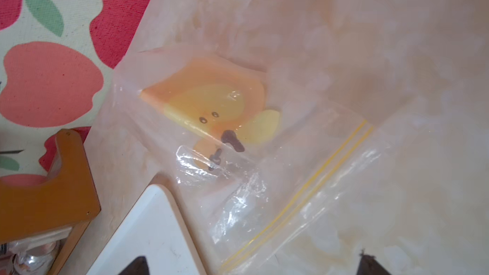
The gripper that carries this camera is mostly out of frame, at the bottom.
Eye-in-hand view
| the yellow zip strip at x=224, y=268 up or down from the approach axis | Down |
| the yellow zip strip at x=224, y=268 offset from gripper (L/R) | Left 2.9 cm |
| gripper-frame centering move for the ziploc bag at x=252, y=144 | Right 0.1 cm, then down 2.4 cm |
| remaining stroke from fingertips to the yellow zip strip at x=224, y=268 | 10.5 cm |
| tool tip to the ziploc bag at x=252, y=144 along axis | 14.6 cm |
